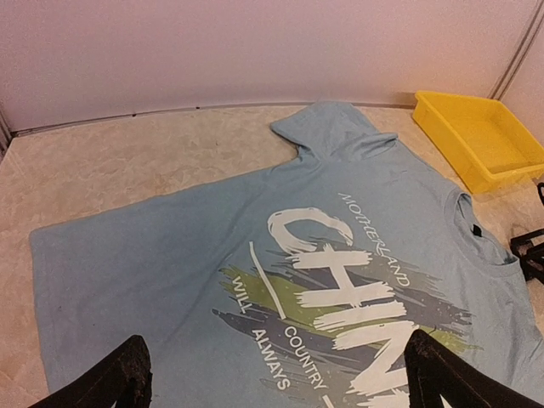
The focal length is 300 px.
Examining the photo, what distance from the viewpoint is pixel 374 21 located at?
452mm

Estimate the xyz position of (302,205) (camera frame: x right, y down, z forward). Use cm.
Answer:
(3.8, 0.1, 38.9)

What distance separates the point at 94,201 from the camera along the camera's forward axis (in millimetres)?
348

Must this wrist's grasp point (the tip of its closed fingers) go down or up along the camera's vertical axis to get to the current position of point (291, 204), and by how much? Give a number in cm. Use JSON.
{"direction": "up", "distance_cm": 5.1}

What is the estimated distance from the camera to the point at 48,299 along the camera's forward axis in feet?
0.853

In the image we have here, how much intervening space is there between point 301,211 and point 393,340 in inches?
7.65

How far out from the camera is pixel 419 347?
0.084m

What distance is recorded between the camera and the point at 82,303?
0.268m

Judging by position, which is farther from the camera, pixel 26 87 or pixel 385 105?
pixel 385 105

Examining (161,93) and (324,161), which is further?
(161,93)

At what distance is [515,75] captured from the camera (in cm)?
58.6

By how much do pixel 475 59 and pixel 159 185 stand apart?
29.26 inches

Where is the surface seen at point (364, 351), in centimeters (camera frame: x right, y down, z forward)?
(9.6, 15.5, 28.1)

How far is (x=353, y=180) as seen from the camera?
430 mm

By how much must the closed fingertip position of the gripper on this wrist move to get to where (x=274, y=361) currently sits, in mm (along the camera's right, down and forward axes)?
(1, 103, 173)

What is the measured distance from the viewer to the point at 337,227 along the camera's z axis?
37.4 centimetres

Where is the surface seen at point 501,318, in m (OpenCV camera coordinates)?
(0.320, 0.159, 0.313)

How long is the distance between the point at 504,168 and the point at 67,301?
0.821 metres

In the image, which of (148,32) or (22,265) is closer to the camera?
(22,265)

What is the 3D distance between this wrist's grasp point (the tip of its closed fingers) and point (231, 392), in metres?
0.199

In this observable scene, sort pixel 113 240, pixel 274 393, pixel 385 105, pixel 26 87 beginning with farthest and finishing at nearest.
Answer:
pixel 385 105 → pixel 26 87 → pixel 113 240 → pixel 274 393

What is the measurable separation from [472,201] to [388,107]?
28.2cm

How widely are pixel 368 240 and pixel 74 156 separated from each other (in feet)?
1.453

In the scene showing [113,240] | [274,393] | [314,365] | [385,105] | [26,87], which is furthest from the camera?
[385,105]

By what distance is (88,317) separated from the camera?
0.854 ft

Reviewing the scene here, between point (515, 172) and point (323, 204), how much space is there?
401mm

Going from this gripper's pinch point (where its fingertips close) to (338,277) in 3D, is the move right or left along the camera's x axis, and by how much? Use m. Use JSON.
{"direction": "right", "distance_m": 0.074}
